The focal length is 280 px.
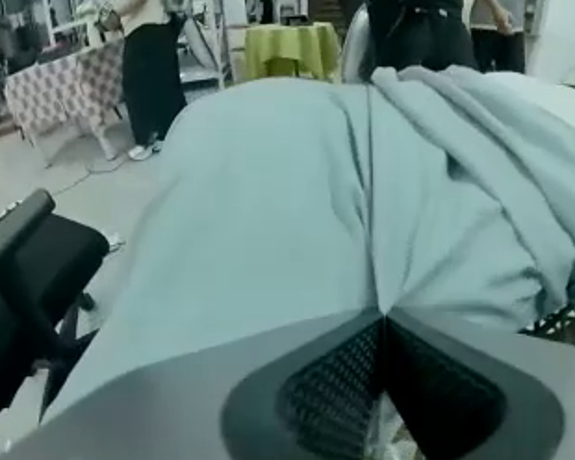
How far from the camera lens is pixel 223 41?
294.8 centimetres

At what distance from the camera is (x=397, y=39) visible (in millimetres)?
799

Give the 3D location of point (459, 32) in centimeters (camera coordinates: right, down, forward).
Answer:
(60.8, -74.9, 74.3)

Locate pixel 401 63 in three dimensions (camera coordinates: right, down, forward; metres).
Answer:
(0.388, -0.609, 0.843)

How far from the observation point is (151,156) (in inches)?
78.86

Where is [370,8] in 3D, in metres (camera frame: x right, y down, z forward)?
(0.258, -0.836, 0.819)

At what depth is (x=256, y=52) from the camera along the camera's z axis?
164.3cm

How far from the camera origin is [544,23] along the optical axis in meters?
1.770

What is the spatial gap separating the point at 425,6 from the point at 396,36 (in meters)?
0.155

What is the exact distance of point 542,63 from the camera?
84.39 inches

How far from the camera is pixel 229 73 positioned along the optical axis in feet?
10.227

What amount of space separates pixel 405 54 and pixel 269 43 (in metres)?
1.064

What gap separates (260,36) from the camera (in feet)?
5.099

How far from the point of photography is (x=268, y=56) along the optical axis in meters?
1.614
